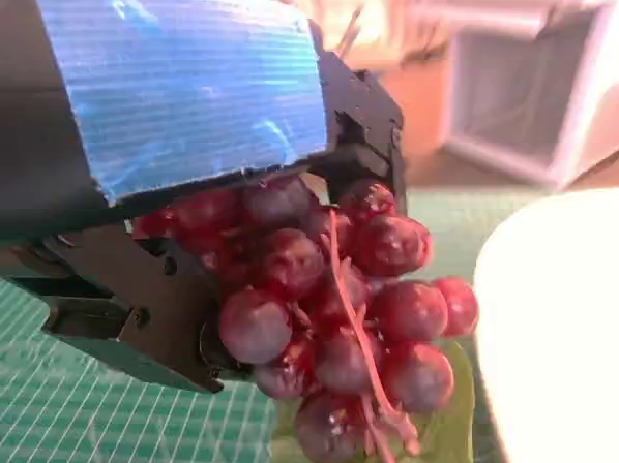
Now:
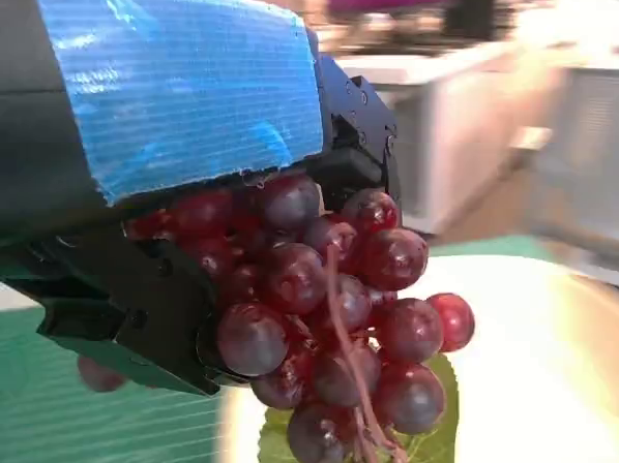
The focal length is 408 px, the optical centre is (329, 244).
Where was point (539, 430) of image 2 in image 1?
out of view
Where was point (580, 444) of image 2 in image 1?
out of view
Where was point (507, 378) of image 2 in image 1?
out of view
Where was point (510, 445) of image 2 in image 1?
out of view
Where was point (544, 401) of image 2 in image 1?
out of view
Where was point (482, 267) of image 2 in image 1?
out of view
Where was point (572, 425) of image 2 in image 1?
out of view
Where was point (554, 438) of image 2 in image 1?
out of view
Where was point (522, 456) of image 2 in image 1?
out of view
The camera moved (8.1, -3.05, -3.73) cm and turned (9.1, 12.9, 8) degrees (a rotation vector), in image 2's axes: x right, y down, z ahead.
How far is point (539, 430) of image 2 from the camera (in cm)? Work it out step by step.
Same point in image 1: out of view, so can't triangulate
Depth by eye ≈ 23.0 cm
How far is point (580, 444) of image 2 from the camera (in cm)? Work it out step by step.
Same point in image 1: out of view, so can't triangulate
Depth by eye ≈ 22.0 cm
